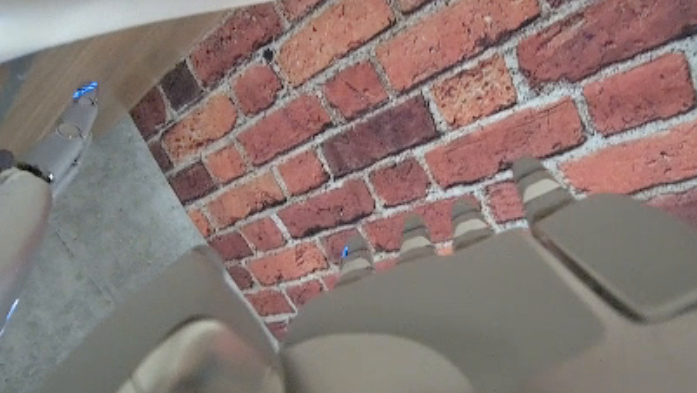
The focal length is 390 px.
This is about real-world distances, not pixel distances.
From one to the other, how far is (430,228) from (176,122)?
0.470 metres

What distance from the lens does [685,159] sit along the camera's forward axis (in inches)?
15.10

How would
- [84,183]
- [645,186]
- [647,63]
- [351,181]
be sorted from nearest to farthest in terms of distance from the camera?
1. [647,63]
2. [645,186]
3. [351,181]
4. [84,183]

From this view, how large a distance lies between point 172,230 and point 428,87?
635mm

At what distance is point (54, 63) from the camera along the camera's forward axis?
1.263 ft

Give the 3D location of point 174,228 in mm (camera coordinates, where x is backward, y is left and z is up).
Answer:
(-845, 374, -61)

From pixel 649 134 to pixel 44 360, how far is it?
2.871 ft

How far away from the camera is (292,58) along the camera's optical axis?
20.60 inches

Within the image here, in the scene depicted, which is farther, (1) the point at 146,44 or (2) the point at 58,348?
(2) the point at 58,348

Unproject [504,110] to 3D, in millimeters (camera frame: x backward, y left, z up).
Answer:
(-434, -179, 92)

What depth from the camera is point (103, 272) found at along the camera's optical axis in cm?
72.4

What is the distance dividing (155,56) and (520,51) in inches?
18.90

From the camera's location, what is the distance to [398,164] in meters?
0.530

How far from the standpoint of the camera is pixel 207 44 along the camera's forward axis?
0.575m

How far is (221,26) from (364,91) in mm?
233

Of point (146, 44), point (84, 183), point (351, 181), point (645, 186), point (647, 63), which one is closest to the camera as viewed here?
point (647, 63)

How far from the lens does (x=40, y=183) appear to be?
22.7cm

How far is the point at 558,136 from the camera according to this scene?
423 millimetres

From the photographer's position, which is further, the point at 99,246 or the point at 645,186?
the point at 99,246

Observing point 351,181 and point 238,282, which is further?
point 238,282

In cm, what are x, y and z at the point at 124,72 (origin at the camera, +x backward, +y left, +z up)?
(-52.7, 30.9, 15.9)

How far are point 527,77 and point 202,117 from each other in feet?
1.649

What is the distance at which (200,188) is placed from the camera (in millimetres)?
736
